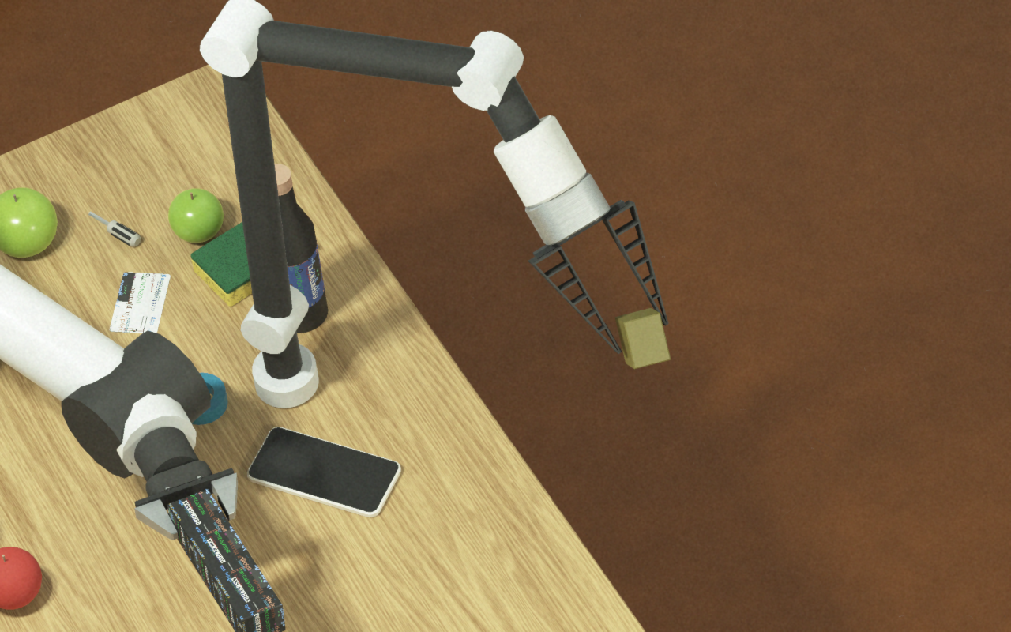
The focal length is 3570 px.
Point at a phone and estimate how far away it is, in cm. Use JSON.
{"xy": [324, 472], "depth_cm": 380.9}
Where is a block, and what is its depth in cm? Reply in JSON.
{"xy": [642, 338], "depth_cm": 353.1}
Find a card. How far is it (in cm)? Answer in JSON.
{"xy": [140, 302], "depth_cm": 398.5}
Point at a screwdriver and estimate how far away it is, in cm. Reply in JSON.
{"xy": [119, 231], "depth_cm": 403.4}
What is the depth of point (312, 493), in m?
3.792
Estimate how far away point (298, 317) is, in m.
3.801
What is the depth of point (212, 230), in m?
4.008
